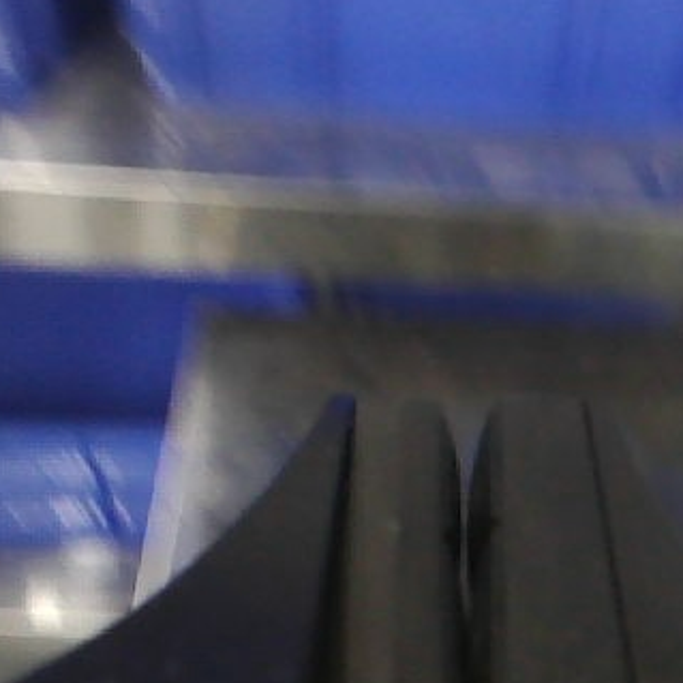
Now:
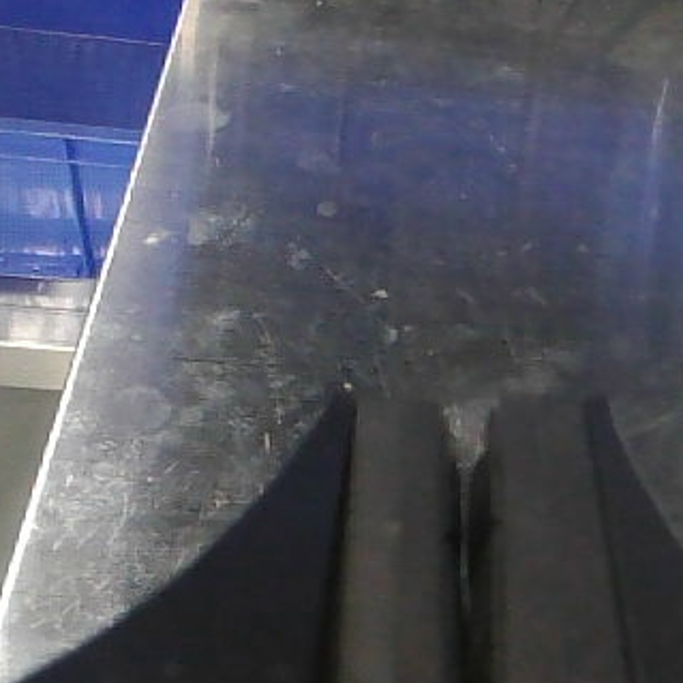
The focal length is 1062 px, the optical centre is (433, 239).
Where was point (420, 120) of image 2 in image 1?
hidden
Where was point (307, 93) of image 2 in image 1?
hidden
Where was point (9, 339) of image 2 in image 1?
[43, 613]
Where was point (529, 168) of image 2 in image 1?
hidden
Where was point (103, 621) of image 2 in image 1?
out of view
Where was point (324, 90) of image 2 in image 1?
hidden
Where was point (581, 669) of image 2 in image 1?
on the gripper
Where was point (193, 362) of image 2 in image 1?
out of view
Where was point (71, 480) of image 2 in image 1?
out of view
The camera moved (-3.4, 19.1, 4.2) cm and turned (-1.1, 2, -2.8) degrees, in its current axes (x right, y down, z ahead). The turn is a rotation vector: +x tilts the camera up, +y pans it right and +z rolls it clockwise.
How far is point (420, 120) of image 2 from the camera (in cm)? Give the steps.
In image 1: hidden, so can't triangulate
Depth by eye ≈ 42.9 cm
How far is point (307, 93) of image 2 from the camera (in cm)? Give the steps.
In image 1: hidden, so can't triangulate
Depth by eye ≈ 43.3 cm
